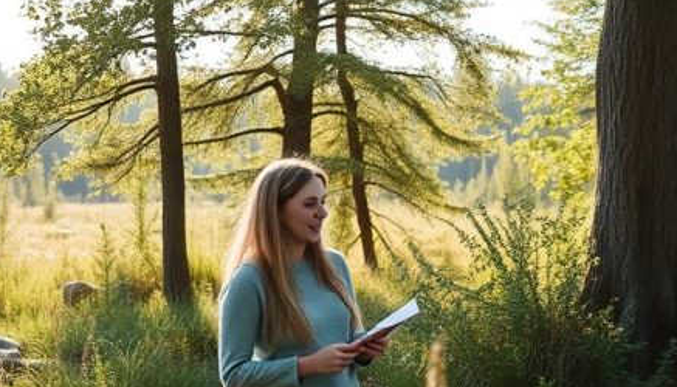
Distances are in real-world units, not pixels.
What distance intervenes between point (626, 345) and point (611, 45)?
6.93 feet

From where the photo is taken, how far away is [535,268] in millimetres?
5987

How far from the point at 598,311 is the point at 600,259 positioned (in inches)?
28.2

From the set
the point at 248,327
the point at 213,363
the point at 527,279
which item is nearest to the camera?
the point at 248,327

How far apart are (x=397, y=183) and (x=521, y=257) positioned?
8.03 meters

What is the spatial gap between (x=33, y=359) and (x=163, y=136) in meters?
4.31

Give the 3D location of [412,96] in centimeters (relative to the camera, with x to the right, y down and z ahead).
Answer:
(106, -135, 1380)

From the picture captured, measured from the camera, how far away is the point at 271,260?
3.37 metres

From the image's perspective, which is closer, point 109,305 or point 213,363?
point 213,363

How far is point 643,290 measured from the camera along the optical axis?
6.27 metres

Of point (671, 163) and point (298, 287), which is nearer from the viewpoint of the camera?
point (298, 287)

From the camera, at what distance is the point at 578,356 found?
5705 mm

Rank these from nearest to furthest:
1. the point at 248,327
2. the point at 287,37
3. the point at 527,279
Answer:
1. the point at 248,327
2. the point at 527,279
3. the point at 287,37

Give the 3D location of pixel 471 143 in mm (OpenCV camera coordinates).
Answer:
(1919, -719, 14032)

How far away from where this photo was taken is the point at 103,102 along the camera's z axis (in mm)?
11270

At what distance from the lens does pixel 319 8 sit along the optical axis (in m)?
13.5

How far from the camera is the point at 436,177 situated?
1405cm

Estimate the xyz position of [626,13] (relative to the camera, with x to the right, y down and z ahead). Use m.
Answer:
(1.92, -1.20, 6.43)

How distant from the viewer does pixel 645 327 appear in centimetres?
621

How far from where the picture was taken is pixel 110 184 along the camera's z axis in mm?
12785

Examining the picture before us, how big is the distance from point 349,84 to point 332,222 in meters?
2.26

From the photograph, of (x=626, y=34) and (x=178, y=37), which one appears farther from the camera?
(x=178, y=37)

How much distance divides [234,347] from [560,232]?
3.43m
